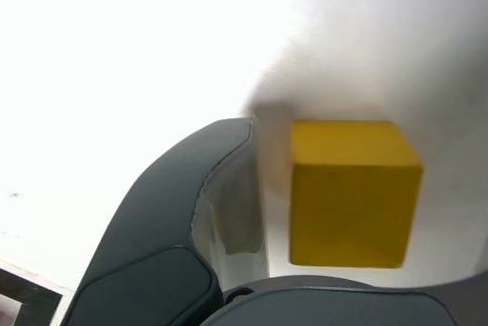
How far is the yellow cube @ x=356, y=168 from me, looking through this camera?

12.0 centimetres.

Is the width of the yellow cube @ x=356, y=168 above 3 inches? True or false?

False.

